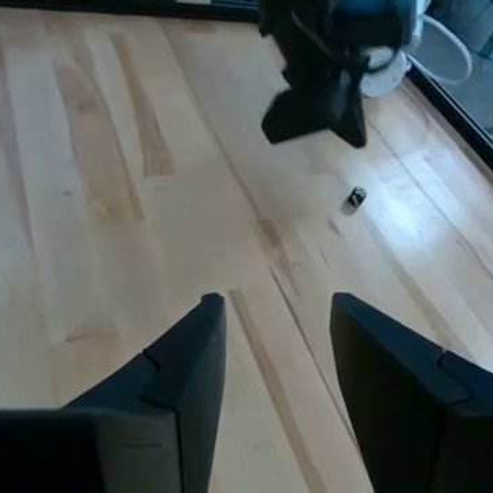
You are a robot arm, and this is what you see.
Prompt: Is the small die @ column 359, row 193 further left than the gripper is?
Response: No.

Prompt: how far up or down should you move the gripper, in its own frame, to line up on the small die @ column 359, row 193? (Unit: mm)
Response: It's 56 millimeters down.

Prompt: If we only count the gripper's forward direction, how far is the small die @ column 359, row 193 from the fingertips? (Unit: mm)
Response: 346 millimeters more.

